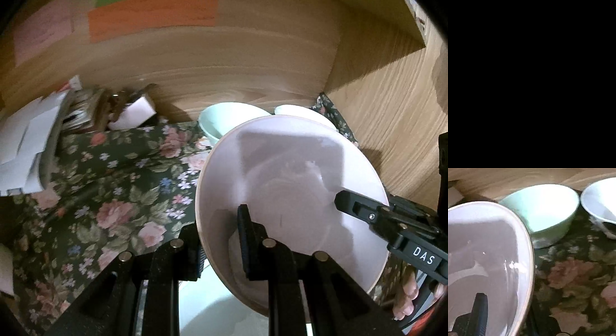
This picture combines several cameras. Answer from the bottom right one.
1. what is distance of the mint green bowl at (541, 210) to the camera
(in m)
0.353 meters
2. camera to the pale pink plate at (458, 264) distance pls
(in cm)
17.3 centimeters
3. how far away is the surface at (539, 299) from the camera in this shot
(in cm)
23.9 centimeters
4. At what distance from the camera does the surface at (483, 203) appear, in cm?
14.4 centimeters
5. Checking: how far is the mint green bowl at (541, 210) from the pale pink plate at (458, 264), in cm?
21.8 centimeters
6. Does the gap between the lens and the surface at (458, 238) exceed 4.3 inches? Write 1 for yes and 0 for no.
1
